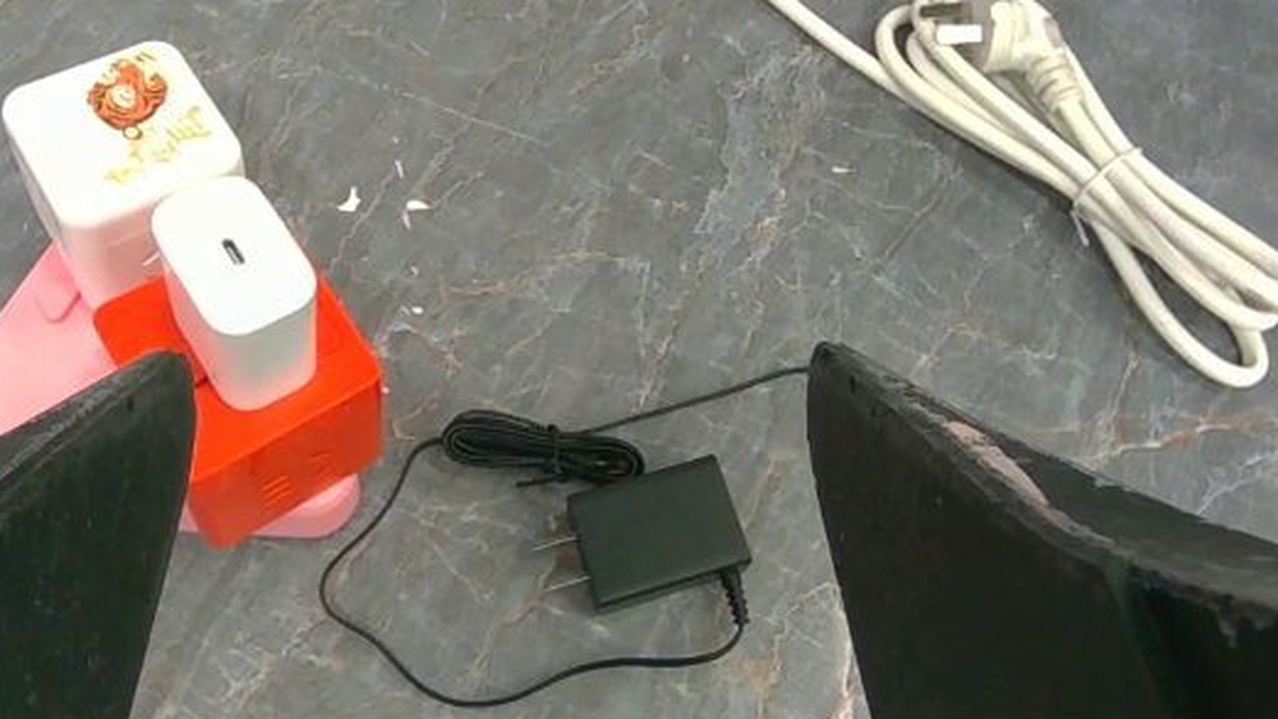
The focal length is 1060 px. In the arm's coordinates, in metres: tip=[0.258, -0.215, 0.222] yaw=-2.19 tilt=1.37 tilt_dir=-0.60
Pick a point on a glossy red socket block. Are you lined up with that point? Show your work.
Glossy red socket block: pixel (288, 447)
Spot straight below the gripper: (554, 610)
Gap right in the picture ≈ -0.065 m
Gap up in the picture ≈ 0.030 m
Picture right, in the arm's axes = (cos(yaw), sin(yaw)) = (cos(-2.19), sin(-2.19)) = (-0.580, -0.814)
Picture up, in the arm's axes = (-sin(yaw), cos(yaw)) = (0.814, -0.580)
Move = gap right * picture right + gap up * picture up = -0.065 * (-0.580, -0.814) + 0.030 * (0.814, -0.580) = (0.062, 0.036) m
New position = tip + move = (0.258, -0.215) + (0.062, 0.036) = (0.320, -0.179) m
Distance to move = sqrt(0.062^2 + 0.036^2) = 0.072 m
Lined up (within 0.02 m)? 0.072 >= 0.02, so no
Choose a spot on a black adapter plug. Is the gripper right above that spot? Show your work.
Black adapter plug: pixel (656, 521)
Spot straight below the gripper: (554, 610)
Gap right in the picture ≈ 0.033 m
Gap up in the picture ≈ 0.021 m
Picture right, in the arm's axes = (cos(yaw), sin(yaw)) = (cos(-2.19), sin(-2.19)) = (-0.580, -0.814)
Picture up, in the arm's axes = (-sin(yaw), cos(yaw)) = (0.814, -0.580)
Move = gap right * picture right + gap up * picture up = 0.033 * (-0.580, -0.814) + 0.021 * (0.814, -0.580) = (-0.002, -0.039) m
New position = tip + move = (0.258, -0.215) + (-0.002, -0.039) = (0.256, -0.254) m
Distance to move = sqrt((-0.002)^2 + (-0.039)^2) = 0.039 m
Lined up (within 0.02 m)? 0.039 >= 0.02, so no
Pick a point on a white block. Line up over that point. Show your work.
White block: pixel (244, 285)
Spot straight below the gripper: (554, 610)
Gap right in the picture ≈ -0.064 m
Gap up in the picture ≈ 0.052 m
Picture right, in the arm's axes = (cos(yaw), sin(yaw)) = (cos(-2.19), sin(-2.19)) = (-0.580, -0.814)
Picture up, in the arm's axes = (-sin(yaw), cos(yaw)) = (0.814, -0.580)
Move = gap right * picture right + gap up * picture up = -0.064 * (-0.580, -0.814) + 0.052 * (0.814, -0.580) = (0.079, 0.022) m
New position = tip + move = (0.258, -0.215) + (0.079, 0.022) = (0.337, -0.193) m
Distance to move = sqrt(0.079^2 + 0.022^2) = 0.082 m
Lined up already (within 0.02 m)? 0.082 >= 0.02, so no
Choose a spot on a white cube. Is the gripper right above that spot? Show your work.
White cube: pixel (121, 133)
Spot straight below the gripper: (554, 610)
Gap right in the picture ≈ -0.120 m
Gap up in the picture ≈ 0.122 m
Picture right, in the arm's axes = (cos(yaw), sin(yaw)) = (cos(-2.19), sin(-2.19)) = (-0.580, -0.814)
Picture up, in the arm's axes = (-sin(yaw), cos(yaw)) = (0.814, -0.580)
Move = gap right * picture right + gap up * picture up = -0.120 * (-0.580, -0.814) + 0.122 * (0.814, -0.580) = (0.169, 0.027) m
New position = tip + move = (0.258, -0.215) + (0.169, 0.027) = (0.427, -0.188) m
Distance to move = sqrt(0.169^2 + 0.027^2) = 0.171 m
Lined up (within 0.02 m)? 0.171 >= 0.02, so no
